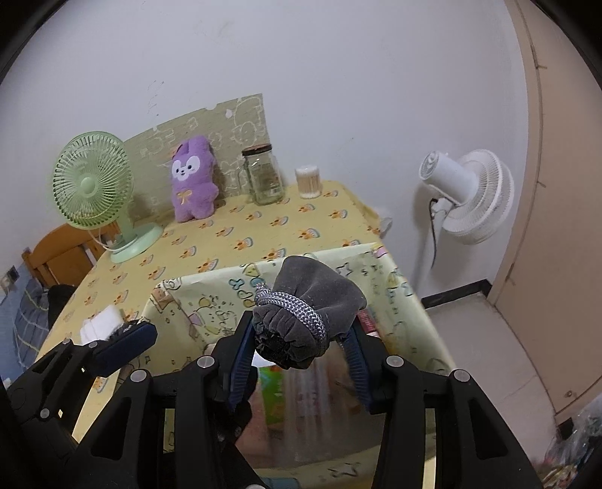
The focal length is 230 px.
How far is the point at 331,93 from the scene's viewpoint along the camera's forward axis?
49.4cm

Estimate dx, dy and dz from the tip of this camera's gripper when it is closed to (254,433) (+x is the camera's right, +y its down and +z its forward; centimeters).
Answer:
(-3.5, 9.4, 0.5)

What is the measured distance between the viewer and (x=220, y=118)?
50.8 cm

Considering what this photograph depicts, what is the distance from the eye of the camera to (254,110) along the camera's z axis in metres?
0.509

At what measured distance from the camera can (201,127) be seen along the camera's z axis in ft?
1.690

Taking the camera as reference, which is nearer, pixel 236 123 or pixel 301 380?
pixel 301 380

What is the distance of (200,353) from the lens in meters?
0.199

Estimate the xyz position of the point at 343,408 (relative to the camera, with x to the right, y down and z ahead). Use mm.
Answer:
(31, 103, 135)

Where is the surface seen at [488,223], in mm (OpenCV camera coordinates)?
(455, -85, 418)

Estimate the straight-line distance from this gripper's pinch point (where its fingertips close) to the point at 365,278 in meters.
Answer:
0.083

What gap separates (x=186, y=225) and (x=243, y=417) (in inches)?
21.53

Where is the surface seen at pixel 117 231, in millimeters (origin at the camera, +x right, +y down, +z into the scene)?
(-621, -96, 612)

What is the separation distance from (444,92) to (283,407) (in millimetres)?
844

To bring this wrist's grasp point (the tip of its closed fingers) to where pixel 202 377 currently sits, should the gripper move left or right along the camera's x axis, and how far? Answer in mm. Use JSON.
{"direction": "left", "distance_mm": 34}

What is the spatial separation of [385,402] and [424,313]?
7.0cm

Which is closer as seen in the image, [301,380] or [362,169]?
[301,380]

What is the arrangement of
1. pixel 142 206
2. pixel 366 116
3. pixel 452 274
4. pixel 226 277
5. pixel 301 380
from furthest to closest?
pixel 452 274, pixel 142 206, pixel 366 116, pixel 226 277, pixel 301 380

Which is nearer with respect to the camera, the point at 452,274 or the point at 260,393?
the point at 260,393

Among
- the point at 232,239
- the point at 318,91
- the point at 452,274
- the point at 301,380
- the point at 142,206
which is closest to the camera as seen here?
the point at 301,380

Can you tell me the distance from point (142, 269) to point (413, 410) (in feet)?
1.635

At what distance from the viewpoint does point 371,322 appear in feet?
0.531

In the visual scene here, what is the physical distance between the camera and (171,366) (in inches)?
6.12

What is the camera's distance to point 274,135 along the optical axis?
555mm

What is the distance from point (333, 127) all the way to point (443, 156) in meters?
0.301

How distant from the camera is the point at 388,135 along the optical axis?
56.8cm

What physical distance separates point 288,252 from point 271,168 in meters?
0.246

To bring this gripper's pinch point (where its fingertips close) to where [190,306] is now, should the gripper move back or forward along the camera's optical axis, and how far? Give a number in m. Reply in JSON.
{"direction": "forward", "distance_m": 0.058}
